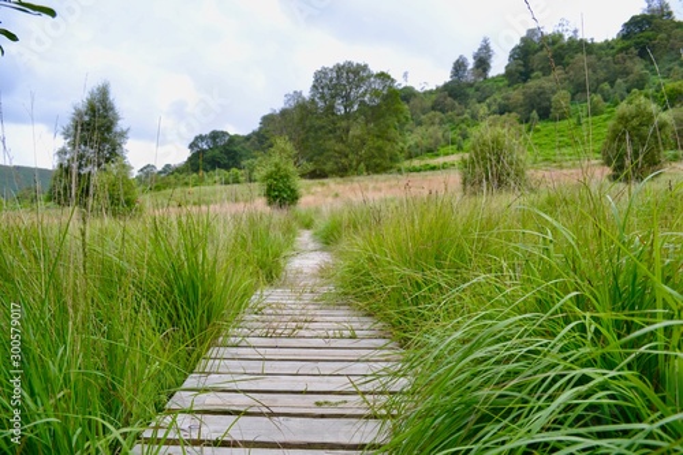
(1) Range to the wooden plank near [268, 431]?
Solution: 1.84m
